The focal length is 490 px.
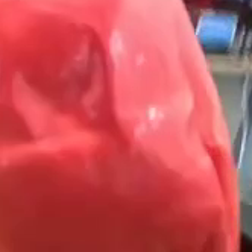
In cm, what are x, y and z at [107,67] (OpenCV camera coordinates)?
(-0.3, -0.8, 6.7)

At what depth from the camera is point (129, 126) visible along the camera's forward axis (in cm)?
6.8

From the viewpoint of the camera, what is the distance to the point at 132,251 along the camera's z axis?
68 millimetres

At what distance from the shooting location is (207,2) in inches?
185.50

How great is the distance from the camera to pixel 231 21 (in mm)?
2658

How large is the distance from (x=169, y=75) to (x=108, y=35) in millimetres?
11

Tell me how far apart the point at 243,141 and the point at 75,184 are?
3084 millimetres

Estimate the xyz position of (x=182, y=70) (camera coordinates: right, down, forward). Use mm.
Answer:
(8, -8, 75)

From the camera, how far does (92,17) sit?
0.221 ft

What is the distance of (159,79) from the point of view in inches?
2.84

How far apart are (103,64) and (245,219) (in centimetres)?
3.5

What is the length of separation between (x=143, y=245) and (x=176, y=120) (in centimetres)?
1.8

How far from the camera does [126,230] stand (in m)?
0.068

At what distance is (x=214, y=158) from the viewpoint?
2.98 inches
